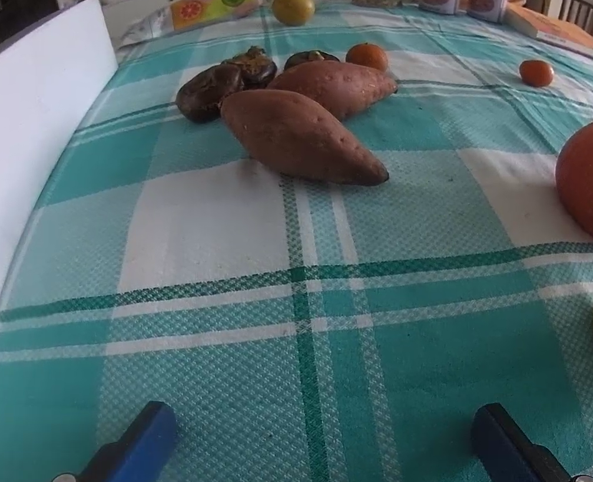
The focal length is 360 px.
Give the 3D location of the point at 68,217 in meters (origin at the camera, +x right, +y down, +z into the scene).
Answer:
(-0.130, -0.019, 0.179)

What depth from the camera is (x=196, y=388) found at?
112mm

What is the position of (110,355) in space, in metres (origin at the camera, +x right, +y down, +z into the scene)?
(-0.072, 0.041, 0.122)

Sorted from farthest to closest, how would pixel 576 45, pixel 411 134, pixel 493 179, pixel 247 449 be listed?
pixel 576 45 > pixel 411 134 > pixel 493 179 > pixel 247 449

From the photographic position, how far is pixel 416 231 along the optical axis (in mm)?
152

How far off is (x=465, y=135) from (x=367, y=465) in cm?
19.2

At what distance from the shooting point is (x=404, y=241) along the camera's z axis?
0.148 meters

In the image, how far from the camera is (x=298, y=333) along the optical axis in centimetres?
12.3

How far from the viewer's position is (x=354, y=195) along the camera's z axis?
16.8 cm

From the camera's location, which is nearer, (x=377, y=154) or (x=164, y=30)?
(x=377, y=154)

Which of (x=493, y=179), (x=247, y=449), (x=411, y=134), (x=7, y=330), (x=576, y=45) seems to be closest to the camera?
(x=247, y=449)

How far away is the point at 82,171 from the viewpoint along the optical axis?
210 millimetres

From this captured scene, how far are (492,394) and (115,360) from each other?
13.7cm

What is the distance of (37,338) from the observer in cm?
12.9

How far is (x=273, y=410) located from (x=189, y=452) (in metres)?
0.031

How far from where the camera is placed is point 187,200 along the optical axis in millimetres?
174

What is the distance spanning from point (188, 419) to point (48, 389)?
0.215ft

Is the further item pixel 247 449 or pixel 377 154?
pixel 377 154

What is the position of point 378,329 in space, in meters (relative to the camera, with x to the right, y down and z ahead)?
(0.029, 0.031, 0.122)

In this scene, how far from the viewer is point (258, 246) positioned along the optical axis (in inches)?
5.94

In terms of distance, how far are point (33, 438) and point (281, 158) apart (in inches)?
6.31

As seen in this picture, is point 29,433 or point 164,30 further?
point 164,30

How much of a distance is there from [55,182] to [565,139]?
0.359 m
